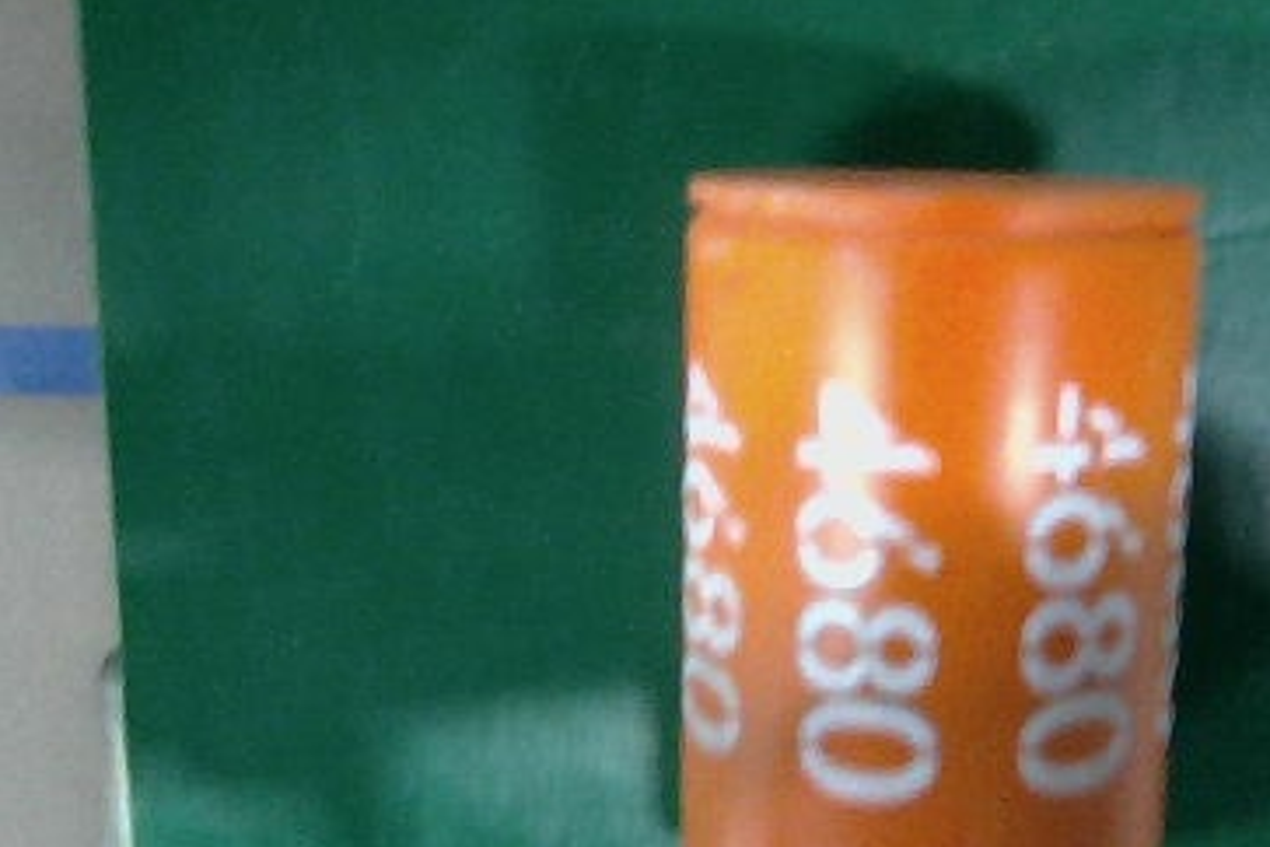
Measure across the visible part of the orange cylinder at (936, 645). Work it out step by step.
Actual size ≈ 4.4 cm
Opposite edges: (687, 641), (1174, 650)
Apparent size = sqrt((1174 - 687)^2 + (650 - 641)^2) = 487 px
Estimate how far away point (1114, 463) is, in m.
0.135
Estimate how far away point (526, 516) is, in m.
0.168
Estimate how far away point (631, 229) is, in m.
0.163
